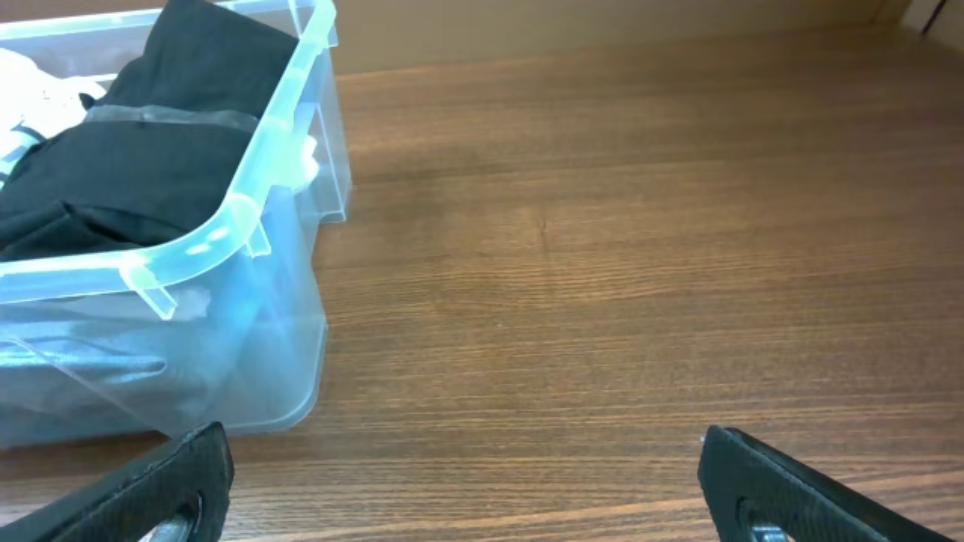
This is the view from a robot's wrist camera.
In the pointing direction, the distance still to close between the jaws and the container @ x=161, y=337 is 8.8 cm.
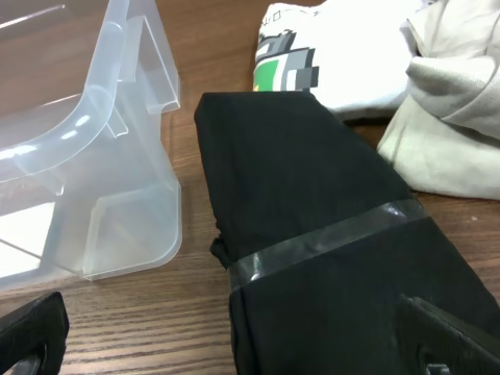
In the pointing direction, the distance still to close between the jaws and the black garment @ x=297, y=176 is 9.6 cm.
